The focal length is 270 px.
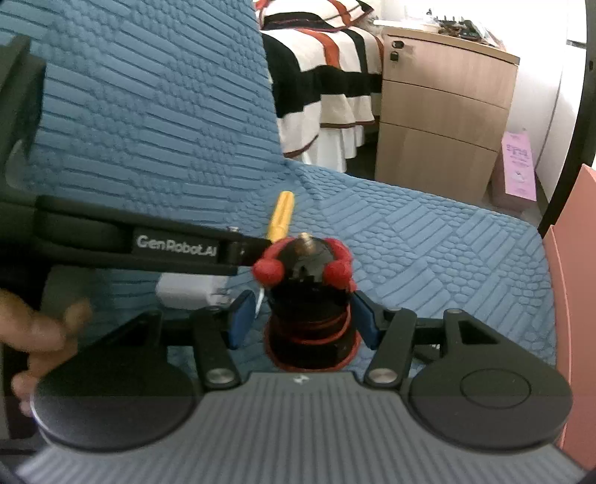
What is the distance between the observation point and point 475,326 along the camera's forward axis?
0.07m

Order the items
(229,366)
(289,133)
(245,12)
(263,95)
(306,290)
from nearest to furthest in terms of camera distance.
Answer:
(229,366) < (306,290) < (245,12) < (263,95) < (289,133)

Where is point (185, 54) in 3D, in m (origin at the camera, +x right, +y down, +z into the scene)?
(-0.117, -0.175, 0.210)

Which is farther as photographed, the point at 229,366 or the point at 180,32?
the point at 180,32

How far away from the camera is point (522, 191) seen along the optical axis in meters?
0.80

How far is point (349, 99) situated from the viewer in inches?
26.92

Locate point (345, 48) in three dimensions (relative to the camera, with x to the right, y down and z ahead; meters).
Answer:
(0.109, -0.488, 0.606)

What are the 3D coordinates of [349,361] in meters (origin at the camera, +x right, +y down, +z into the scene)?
(0.033, 0.095, 0.183)

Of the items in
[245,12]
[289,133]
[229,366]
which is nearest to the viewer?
[229,366]

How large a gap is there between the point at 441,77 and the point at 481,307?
2.327 feet

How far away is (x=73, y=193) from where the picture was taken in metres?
0.16

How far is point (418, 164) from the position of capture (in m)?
0.86

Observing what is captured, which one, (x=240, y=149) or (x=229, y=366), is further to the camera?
(x=240, y=149)

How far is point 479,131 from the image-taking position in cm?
68.0

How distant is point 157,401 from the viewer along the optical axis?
4.3 centimetres

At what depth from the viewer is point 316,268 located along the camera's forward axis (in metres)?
0.14

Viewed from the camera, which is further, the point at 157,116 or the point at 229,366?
the point at 157,116

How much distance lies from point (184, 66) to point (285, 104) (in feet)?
0.76

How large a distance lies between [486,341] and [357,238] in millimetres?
215

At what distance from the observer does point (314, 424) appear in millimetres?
43

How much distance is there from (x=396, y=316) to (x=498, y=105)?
2.749ft

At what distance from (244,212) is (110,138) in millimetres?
179

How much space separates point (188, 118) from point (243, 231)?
0.445ft
